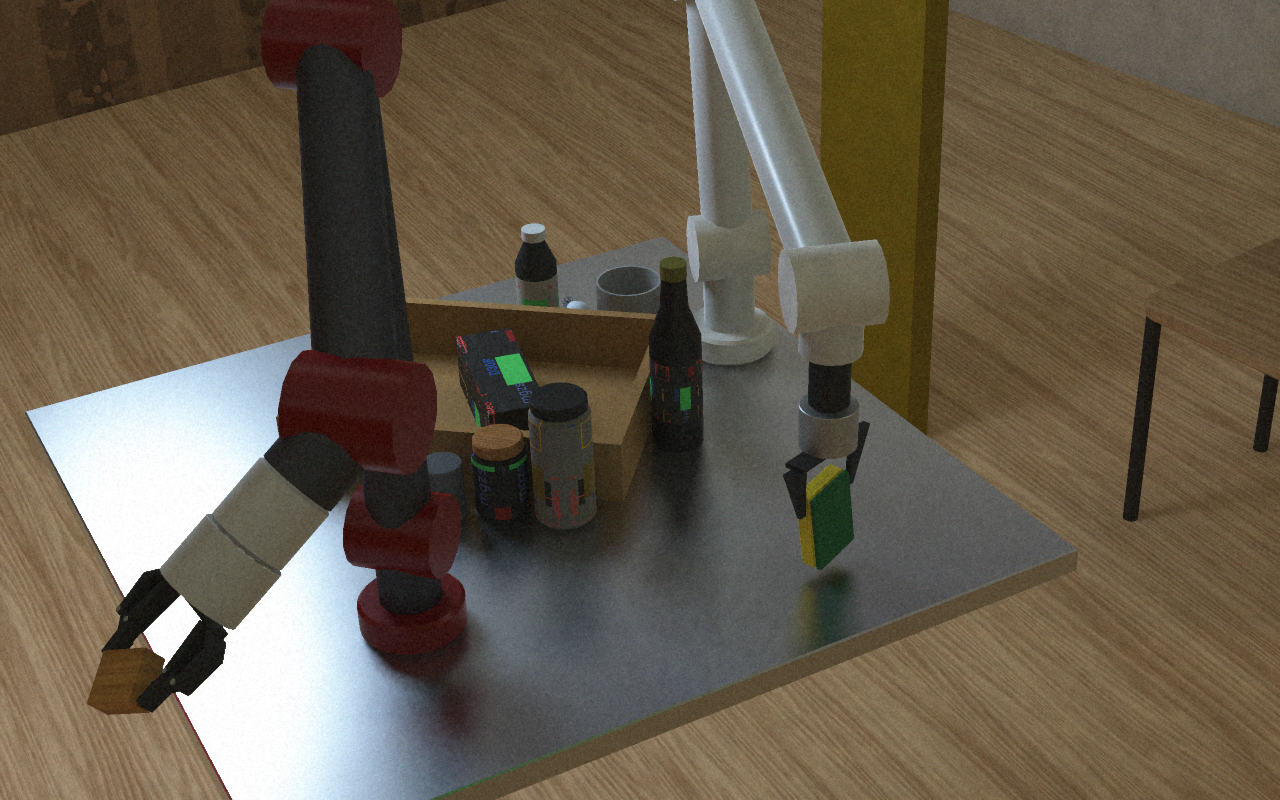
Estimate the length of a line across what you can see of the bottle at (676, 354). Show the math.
Actual size ≈ 5.9 cm
Edges: (649, 355), (701, 354)
Apparent size = sqrt((701 - 649)^2 + (355 - 354)^2) = 52 px
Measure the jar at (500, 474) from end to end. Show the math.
Actual size ≈ 10.6 cm
Edges: (496, 424), (504, 520)
Apparent size = sqrt((504 - 496)^2 + (520 - 424)^2) = 96 px
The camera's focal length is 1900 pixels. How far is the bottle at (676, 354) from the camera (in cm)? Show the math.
Depth = focal length * actual size / apparent size = 1900 * 5.9 / 52 = 215.6 cm
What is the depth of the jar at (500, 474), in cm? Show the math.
Depth = focal length * actual size / apparent size = 1900 * 10.6 / 96 = 209.8 cm
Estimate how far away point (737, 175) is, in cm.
228.1
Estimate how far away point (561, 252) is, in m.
4.610
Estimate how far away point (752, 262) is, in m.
2.304
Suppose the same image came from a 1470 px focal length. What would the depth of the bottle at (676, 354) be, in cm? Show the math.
Depth = focal length * actual size / apparent size = 1470 * 5.9 / 52 = 166.8 cm
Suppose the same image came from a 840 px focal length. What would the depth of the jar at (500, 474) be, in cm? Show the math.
Depth = focal length * actual size / apparent size = 840 * 10.6 / 96 = 92.8 cm
